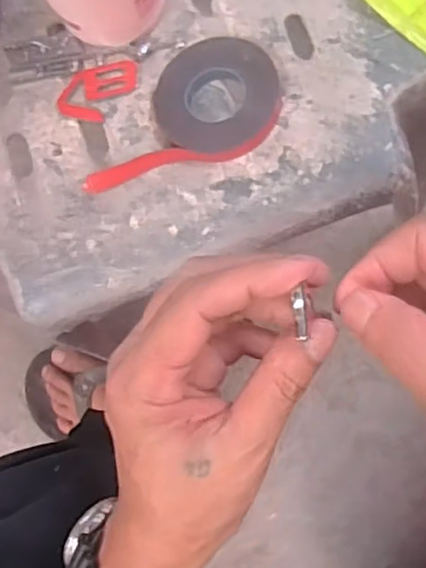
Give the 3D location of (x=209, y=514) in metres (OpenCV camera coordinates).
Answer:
(-0.001, 0.092, 0.262)

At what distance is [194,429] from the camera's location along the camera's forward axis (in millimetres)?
257

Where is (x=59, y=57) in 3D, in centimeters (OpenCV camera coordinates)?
(-10.8, -15.9, 46.0)

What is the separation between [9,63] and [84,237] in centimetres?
14.7

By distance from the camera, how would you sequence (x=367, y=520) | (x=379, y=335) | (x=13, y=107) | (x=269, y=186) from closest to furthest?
(x=379, y=335)
(x=269, y=186)
(x=13, y=107)
(x=367, y=520)

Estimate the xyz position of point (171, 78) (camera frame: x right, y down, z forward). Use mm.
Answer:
(-28, -139, 439)

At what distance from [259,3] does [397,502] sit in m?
0.583

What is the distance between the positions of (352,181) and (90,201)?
170 millimetres

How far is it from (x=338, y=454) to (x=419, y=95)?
1.575 ft

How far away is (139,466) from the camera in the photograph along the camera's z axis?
0.843 ft

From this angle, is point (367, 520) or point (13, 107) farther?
point (367, 520)

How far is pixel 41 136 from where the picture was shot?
449 mm

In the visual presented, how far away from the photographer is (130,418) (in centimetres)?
25.4

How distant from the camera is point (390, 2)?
15.81 inches

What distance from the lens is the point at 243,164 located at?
41.9cm

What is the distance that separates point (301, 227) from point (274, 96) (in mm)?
86

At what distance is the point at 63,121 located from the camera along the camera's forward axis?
45.1cm

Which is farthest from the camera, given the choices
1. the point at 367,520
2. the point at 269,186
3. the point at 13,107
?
the point at 367,520

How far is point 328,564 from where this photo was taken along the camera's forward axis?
2.505 ft

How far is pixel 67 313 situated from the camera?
1.383 ft

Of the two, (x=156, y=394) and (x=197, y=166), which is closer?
(x=156, y=394)

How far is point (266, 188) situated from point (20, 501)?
256mm

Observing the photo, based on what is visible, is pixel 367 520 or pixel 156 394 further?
pixel 367 520
